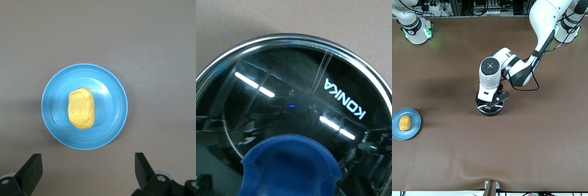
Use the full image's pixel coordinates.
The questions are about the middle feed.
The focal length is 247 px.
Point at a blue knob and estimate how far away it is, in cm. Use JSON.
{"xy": [288, 184], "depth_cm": 15.3}
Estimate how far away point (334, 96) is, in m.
0.20
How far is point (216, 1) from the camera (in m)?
0.24
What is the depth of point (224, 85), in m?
0.19
